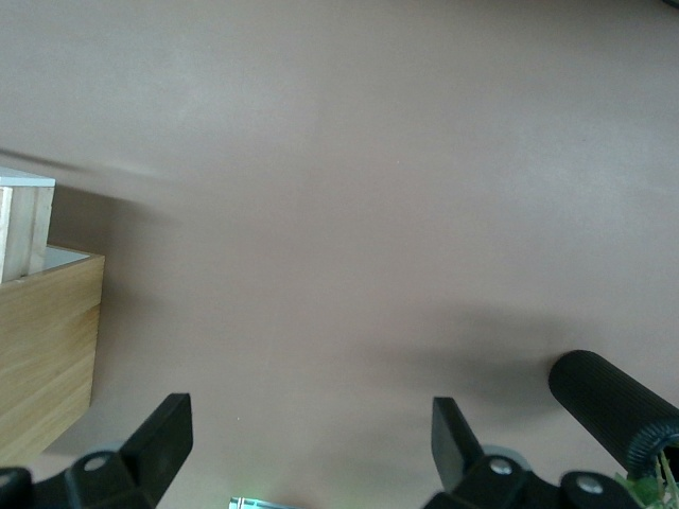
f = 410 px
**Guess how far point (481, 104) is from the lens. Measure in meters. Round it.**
Roughly 0.56 meters from the viewpoint.

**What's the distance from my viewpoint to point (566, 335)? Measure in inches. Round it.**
The depth is 25 inches.

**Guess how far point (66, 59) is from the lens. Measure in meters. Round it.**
Point (66, 59) sits about 0.56 meters away.

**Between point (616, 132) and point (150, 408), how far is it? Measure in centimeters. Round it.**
The distance is about 81 centimeters.

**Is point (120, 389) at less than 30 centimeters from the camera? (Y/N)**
N

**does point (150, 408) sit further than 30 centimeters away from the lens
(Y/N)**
Y

